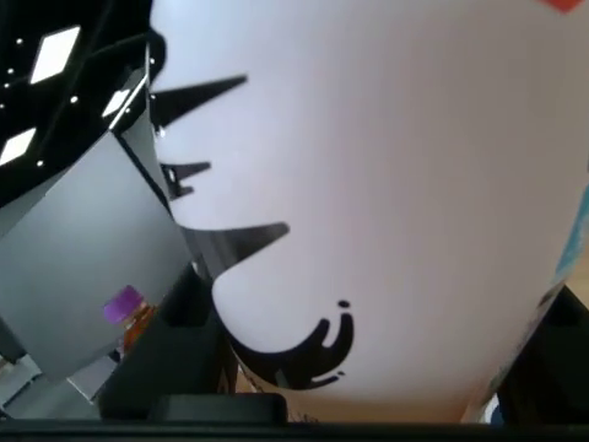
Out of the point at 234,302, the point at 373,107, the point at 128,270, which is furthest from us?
the point at 128,270

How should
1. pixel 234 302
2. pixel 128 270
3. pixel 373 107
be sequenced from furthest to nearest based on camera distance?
pixel 128 270
pixel 234 302
pixel 373 107

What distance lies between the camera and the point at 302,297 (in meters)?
0.064

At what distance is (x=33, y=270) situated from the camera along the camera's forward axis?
0.815 m

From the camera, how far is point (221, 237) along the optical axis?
0.065 metres

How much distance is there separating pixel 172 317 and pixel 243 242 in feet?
0.115

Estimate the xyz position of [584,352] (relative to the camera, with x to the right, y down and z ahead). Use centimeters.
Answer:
(5.5, 2.5, 7.1)

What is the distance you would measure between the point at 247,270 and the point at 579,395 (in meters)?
0.059

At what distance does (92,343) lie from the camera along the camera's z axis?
2.826 ft

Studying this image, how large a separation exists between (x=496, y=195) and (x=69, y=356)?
3.358 feet

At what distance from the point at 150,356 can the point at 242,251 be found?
0.031m

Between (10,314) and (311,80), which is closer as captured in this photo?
(311,80)

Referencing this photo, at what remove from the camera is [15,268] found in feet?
2.685

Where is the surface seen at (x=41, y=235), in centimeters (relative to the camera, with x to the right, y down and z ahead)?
(-47.2, 2.6, 78.6)

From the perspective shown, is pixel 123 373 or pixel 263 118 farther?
pixel 123 373

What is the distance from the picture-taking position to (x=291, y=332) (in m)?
0.068

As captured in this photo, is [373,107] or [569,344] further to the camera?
[569,344]

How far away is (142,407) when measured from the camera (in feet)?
0.225

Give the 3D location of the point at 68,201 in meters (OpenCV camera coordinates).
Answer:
(-0.391, -0.033, 0.727)

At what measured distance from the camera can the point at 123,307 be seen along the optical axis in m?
0.351

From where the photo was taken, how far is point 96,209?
71.2 centimetres

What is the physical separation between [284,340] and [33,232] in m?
0.864
